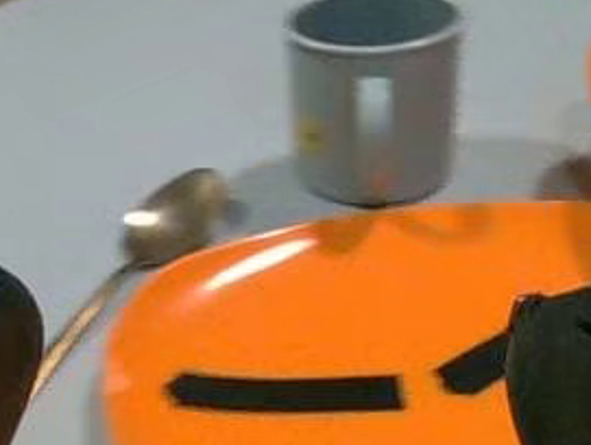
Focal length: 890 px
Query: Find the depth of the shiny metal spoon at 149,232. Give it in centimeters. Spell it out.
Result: Thirty-eight centimetres
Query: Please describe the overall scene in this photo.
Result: A glossy orange object with dark strips on it lies on a pale grey surface. A grey cup stands behind it, and a metal spoon rests to its left. Dark gripper parts are visible at the left and right edges of the view.
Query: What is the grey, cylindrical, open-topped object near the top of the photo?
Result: A grey cup.
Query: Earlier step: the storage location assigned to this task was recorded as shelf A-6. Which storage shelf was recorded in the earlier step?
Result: The recorded storage location was shelf A-6.
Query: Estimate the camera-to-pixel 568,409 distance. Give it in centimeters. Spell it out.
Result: Nine centimetres
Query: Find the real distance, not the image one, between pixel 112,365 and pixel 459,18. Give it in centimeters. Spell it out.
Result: Twenty-one centimetres
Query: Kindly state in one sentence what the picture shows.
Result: The picture shows a grey cup, a metal spoon and a shiny orange object with dark strips on a pale surface, with dark gripper parts at the edges.
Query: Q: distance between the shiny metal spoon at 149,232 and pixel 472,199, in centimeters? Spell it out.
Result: Fifteen centimetres
